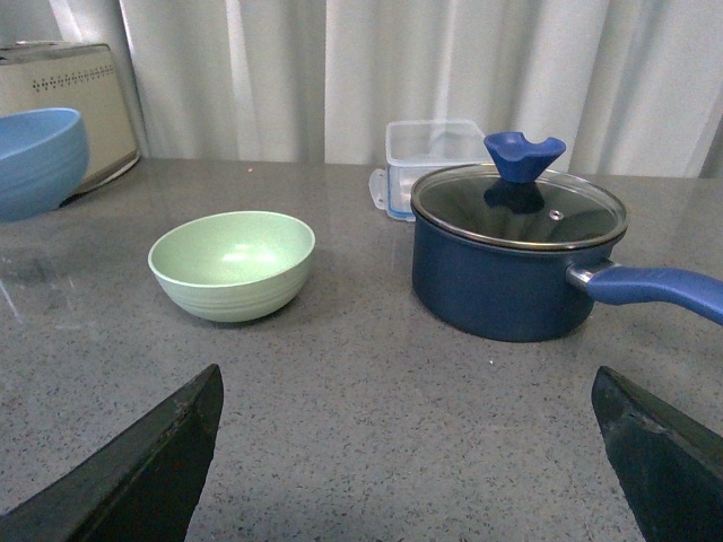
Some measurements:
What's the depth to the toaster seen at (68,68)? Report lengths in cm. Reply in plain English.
Relative to the camera, the toaster seen at (68,68) sits at a depth of 56.2 cm.
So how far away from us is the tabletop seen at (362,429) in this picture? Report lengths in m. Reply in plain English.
The depth of the tabletop seen at (362,429) is 0.269 m.
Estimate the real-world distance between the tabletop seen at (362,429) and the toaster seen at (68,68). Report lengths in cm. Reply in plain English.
The segment joining the tabletop seen at (362,429) and the toaster seen at (68,68) has a length of 59.1 cm.
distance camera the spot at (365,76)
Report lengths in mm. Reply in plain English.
Looking through the camera, the spot at (365,76) is about 653 mm away.
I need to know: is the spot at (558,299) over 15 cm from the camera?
yes
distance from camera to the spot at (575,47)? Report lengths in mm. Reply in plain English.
The spot at (575,47) is at a depth of 590 mm.
